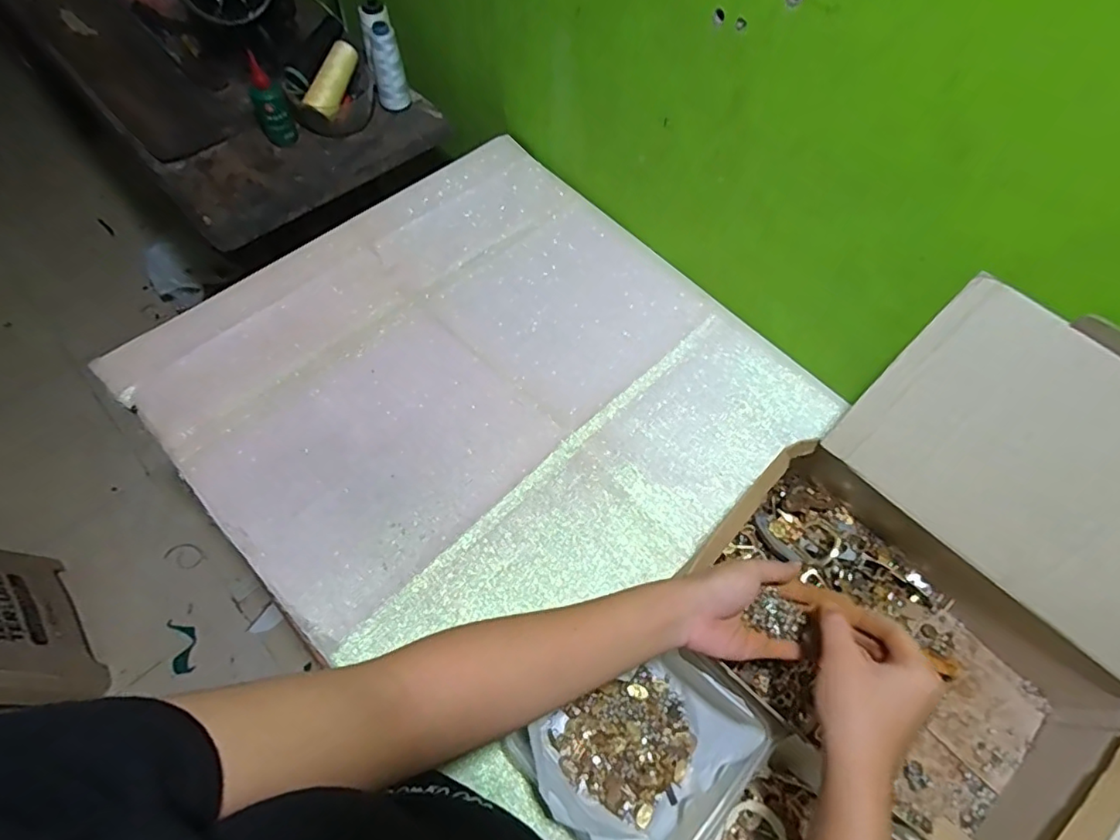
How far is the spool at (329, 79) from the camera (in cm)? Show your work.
Endpoints: (353, 46), (316, 111)
Physical size ≈ 10.6 cm
Apparent size = sqrt((353 - 316)^2 + (111 - 46)^2) = 75 px
Focal length ≈ 570 px
Distance = focal length * physical size / apparent size = 570 * 10.6 / 75 = 80.6 cm
